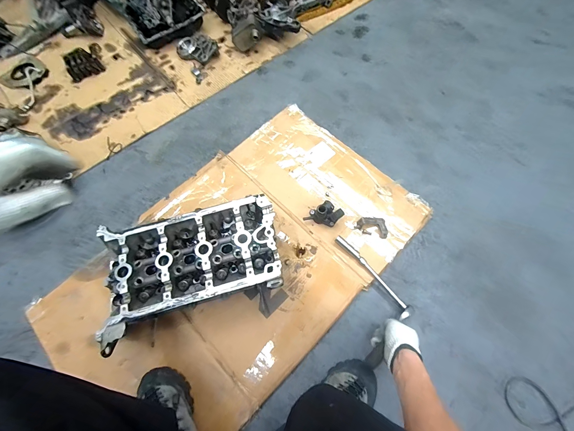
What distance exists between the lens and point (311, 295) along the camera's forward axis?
0.659 metres

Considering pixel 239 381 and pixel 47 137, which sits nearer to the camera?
pixel 239 381

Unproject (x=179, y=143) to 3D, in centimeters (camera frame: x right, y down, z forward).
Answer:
(-36.7, -24.4, 88.6)

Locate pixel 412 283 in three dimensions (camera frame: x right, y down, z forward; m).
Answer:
(0.328, 0.178, 0.681)

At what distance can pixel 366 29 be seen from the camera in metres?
1.066

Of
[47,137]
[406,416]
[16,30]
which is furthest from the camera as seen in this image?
[16,30]

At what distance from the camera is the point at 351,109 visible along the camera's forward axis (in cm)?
90.5

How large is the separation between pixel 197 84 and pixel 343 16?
0.683 metres

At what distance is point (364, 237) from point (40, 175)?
0.655 m

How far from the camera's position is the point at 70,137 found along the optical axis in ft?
2.866

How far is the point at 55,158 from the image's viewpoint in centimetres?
28.0

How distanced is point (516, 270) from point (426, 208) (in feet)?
0.895

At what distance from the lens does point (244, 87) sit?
976 mm

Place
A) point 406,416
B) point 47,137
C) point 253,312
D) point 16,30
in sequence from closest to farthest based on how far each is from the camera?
1. point 406,416
2. point 253,312
3. point 47,137
4. point 16,30

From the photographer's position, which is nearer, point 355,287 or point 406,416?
point 406,416

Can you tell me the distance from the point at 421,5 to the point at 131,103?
4.076ft

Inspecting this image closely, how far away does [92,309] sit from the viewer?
0.662 meters

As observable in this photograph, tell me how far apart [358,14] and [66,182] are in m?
1.261

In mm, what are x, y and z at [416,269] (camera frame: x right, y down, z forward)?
(345, 143, 694)

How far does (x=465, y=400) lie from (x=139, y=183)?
104.7cm

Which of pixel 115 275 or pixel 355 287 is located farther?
pixel 355 287

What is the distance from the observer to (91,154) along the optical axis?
33.42 inches

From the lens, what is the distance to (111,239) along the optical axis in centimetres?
58.9
